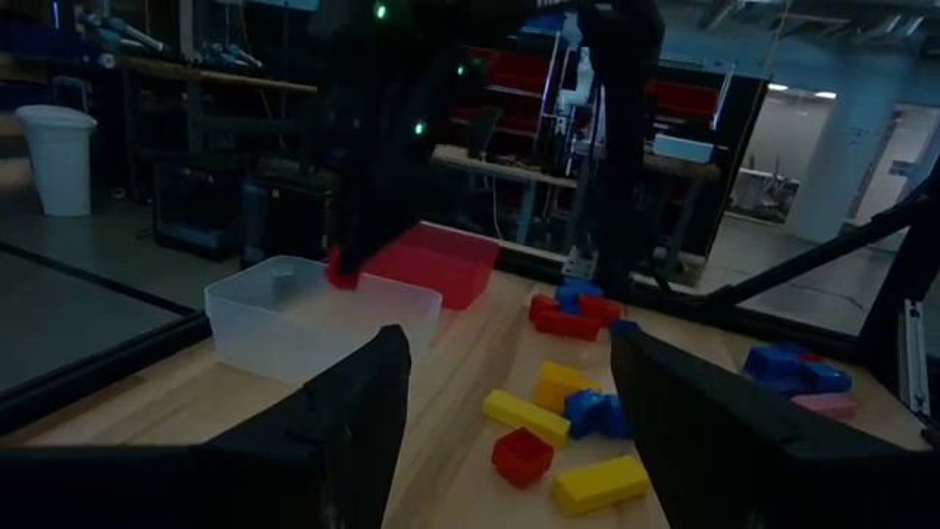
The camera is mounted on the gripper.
Would a robot that believes the blue block at (x=585, y=404) is further left than the small red plastic cube at (x=344, y=281) in this view be mistaken?
Yes
With the camera looking straight north, which compass direction, west or east, leads from the blue block at (x=585, y=404) toward the small red plastic cube at (x=344, y=281)?
West
